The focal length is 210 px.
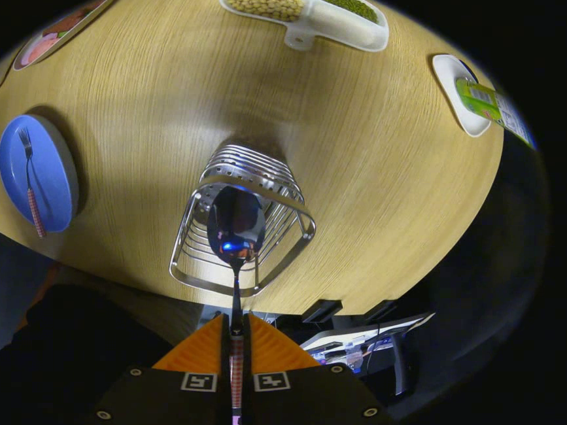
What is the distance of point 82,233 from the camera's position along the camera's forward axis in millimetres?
223

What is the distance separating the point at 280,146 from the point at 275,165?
2.4 centimetres

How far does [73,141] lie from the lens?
14.3 centimetres

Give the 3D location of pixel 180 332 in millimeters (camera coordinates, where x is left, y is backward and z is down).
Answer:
(174, -294, 248)

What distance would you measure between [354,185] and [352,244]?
95 millimetres

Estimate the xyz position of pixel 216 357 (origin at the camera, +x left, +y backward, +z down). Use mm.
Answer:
(27, -73, 76)

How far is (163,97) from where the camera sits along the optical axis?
0.143m

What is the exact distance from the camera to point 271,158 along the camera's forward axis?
0.187 metres

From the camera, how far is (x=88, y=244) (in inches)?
9.38

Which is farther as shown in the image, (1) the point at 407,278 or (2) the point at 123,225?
(1) the point at 407,278

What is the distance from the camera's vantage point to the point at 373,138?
0.607 ft

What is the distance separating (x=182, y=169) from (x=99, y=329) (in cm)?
29.9

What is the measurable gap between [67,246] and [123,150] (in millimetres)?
278

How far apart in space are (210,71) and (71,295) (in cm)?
43.2

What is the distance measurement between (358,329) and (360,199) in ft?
1.477

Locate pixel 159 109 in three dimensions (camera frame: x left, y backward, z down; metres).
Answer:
(0.105, -0.150, -0.112)

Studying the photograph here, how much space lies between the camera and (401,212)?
242mm

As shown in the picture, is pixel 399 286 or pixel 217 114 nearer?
pixel 217 114

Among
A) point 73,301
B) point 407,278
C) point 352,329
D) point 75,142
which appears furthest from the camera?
point 352,329

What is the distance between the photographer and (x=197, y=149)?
18.0 cm

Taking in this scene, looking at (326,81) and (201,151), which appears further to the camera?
(201,151)

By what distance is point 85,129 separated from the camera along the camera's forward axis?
140 mm

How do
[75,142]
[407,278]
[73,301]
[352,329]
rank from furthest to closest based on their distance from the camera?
[352,329] → [407,278] → [73,301] → [75,142]
